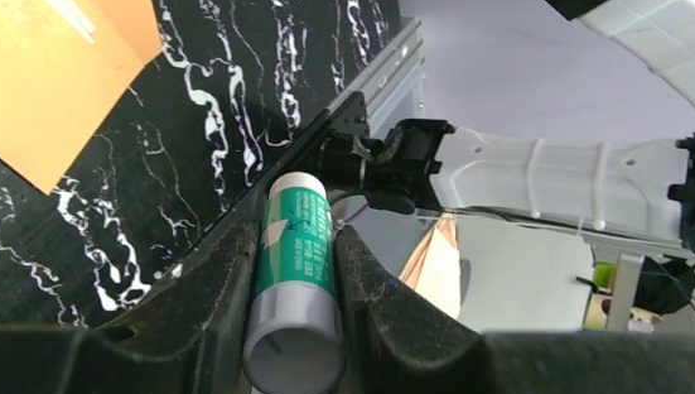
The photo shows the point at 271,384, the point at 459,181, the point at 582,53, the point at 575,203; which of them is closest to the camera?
the point at 271,384

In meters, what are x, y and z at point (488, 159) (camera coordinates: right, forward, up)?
(0.121, 0.482, 0.033)

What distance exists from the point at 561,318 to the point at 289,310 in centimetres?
298.6

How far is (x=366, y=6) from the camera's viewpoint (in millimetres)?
643

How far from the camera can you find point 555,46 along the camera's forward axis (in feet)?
2.343

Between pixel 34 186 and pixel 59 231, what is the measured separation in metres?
0.037

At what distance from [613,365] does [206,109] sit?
0.429 m

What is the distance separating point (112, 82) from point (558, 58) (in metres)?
0.583

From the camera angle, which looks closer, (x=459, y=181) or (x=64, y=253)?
(x=64, y=253)

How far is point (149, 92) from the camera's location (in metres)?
0.379

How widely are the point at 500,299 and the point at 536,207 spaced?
101.99 inches

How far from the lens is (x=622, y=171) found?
42.9 centimetres

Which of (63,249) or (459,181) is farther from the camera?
(459,181)

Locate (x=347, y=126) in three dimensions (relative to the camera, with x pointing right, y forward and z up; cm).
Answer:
(-0.1, 63.5, 8.2)

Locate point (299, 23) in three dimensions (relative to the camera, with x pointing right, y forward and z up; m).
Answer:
(-0.048, 0.527, 0.171)

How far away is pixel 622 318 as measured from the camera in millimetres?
926

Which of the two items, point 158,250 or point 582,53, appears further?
point 582,53

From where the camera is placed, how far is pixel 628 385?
0.110 ft

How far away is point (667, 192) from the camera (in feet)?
1.336

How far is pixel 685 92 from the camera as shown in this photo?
1.076 ft

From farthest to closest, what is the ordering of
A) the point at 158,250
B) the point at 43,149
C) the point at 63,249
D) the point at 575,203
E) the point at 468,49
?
the point at 468,49 > the point at 575,203 > the point at 158,250 > the point at 63,249 > the point at 43,149

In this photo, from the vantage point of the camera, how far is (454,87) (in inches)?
32.47

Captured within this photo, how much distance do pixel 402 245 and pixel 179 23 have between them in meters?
0.586
